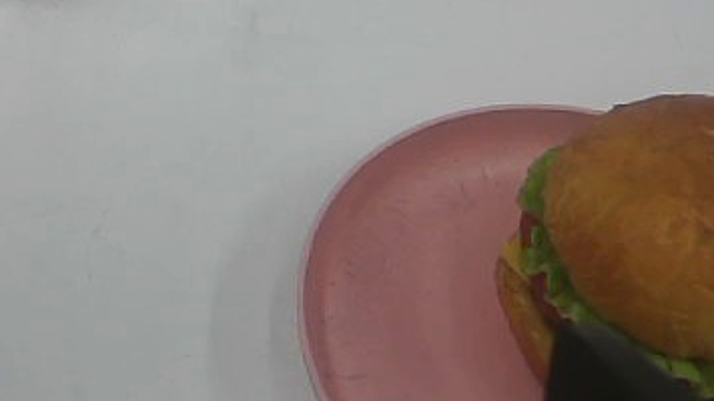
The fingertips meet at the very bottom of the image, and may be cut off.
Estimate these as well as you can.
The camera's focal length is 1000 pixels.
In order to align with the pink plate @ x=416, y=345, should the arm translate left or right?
Right.
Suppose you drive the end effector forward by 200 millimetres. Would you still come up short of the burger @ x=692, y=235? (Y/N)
N.
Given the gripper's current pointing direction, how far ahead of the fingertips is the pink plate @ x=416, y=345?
225 millimetres.
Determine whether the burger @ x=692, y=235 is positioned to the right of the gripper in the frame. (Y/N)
Y.
